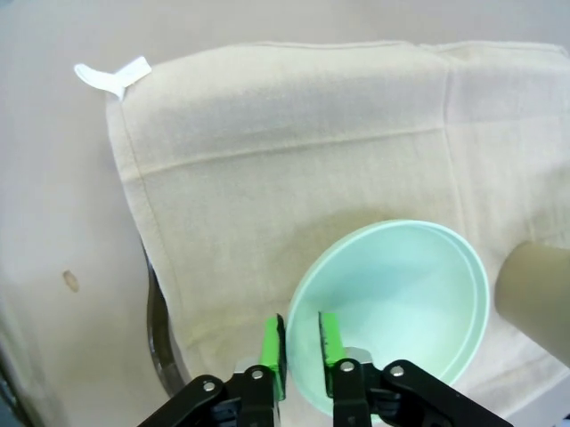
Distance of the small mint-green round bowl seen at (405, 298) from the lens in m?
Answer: about 0.161 metres
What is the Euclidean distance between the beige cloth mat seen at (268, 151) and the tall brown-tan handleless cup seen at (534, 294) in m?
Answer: about 0.192 metres
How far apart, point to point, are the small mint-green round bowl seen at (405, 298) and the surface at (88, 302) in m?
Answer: about 0.189 metres
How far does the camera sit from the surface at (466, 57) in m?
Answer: about 0.179 metres
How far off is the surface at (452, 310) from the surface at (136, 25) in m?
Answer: about 0.255 metres
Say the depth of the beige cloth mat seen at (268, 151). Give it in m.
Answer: about 0.173 metres
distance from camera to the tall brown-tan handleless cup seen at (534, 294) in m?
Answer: about 0.158 metres
